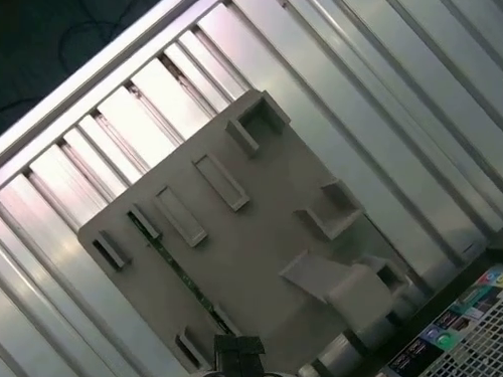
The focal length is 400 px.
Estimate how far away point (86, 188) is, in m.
0.353
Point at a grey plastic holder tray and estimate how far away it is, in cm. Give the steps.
Location: (202, 243)
Edge pixels: (166, 158), (323, 348)
Span in pixels = √((323 − 166)² + (348 − 158)²) = 246 px
Physical span ≈ 21.6 cm
Depth = focal length × physical span ÷ span in pixels = 400 × 21.6 ÷ 246 = 35.1 cm
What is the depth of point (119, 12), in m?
1.186
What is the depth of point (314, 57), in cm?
36.3
